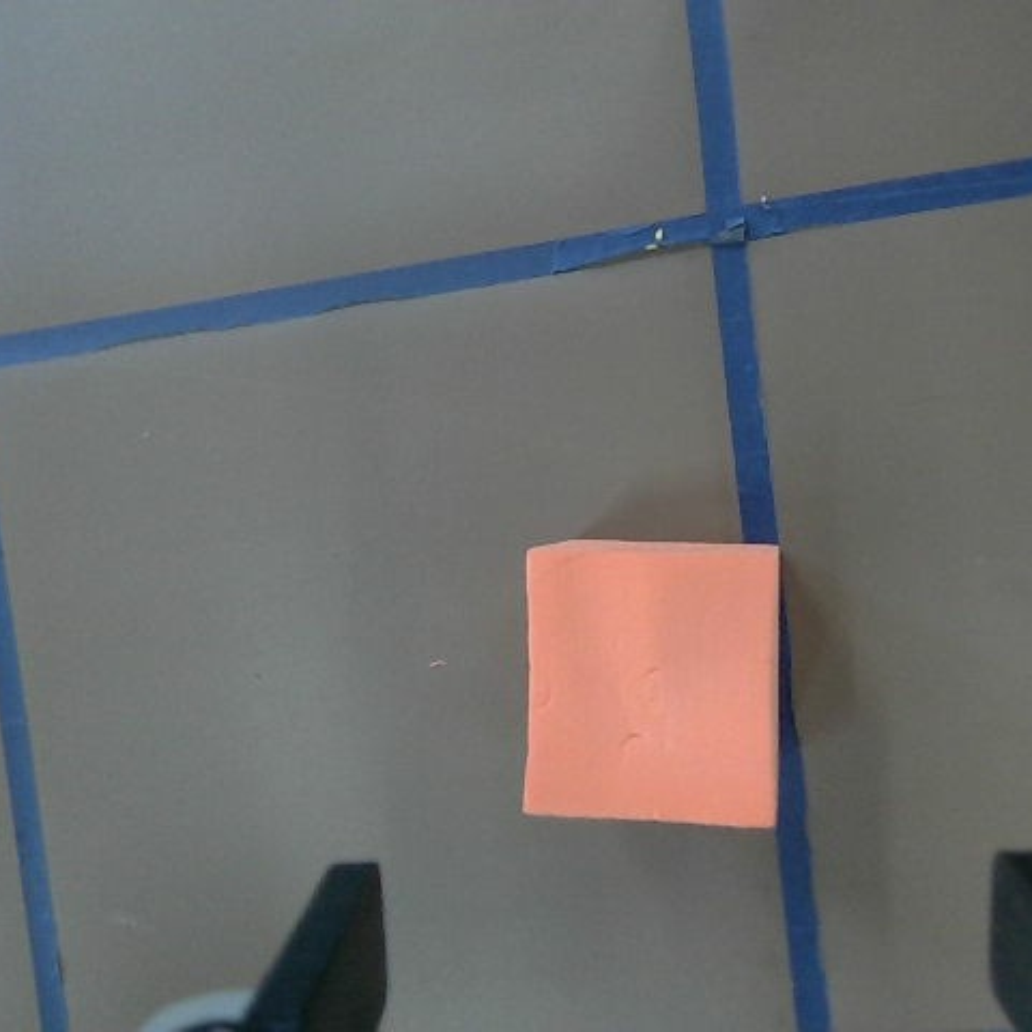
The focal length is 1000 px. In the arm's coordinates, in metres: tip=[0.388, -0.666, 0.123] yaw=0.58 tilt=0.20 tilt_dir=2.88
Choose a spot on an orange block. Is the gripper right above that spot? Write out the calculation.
Orange block: pixel (652, 635)
Where the gripper would land: (702, 788)
Offset right in the picture ≈ -0.010 m
Offset up in the picture ≈ 0.035 m
Picture right, in the arm's axes = (cos(yaw), sin(yaw)) = (cos(0.58), sin(0.58)) = (0.836, 0.548)
Picture up, in the arm's axes = (-sin(yaw), cos(yaw)) = (-0.548, 0.836)
Move = offset right × picture right + offset up × picture up = -0.010 × (0.836, 0.548) + 0.035 × (-0.548, 0.836) = (-0.028, 0.024) m
New position = tip + move = (0.388, -0.666) + (-0.028, 0.024) = (0.360, -0.642) m
Length of the move = √((-0.028)² + 0.024²) = 0.037 m
Lined up (within 0.02 m)? 0.037 ≥ 0.02, so no
